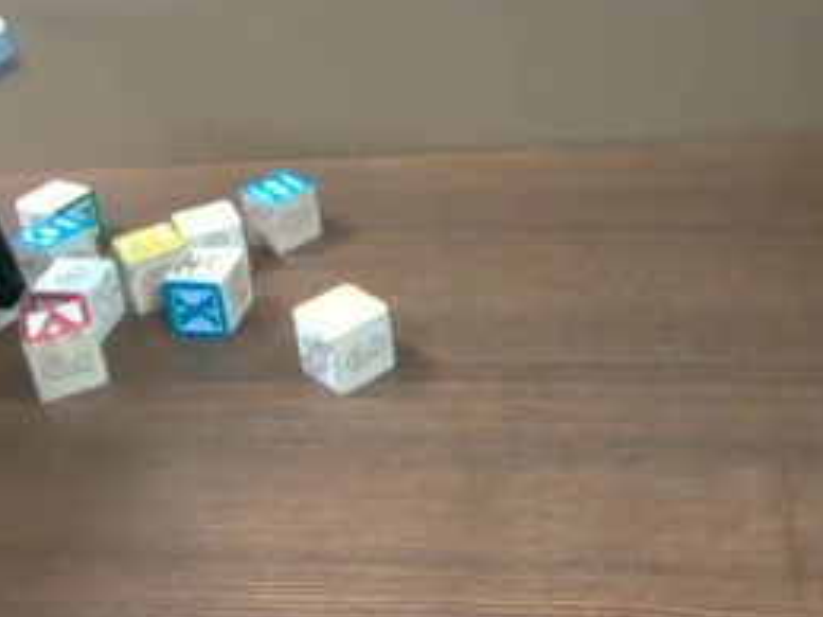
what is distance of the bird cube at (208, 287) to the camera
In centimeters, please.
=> 45.8 cm.
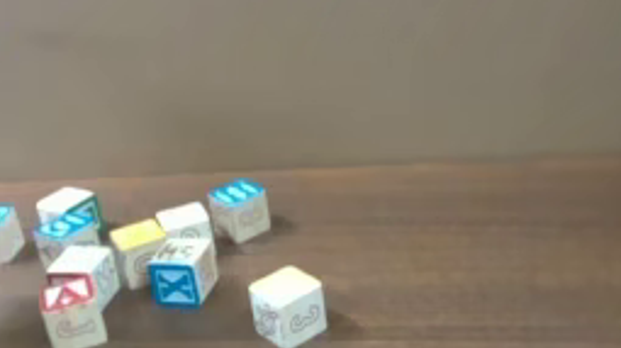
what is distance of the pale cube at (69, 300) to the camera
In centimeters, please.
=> 43.1 cm.
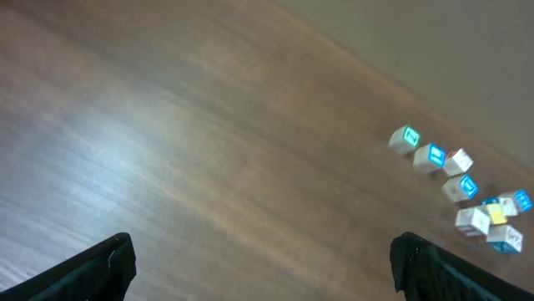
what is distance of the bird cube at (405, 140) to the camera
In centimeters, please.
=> 42.4 cm.
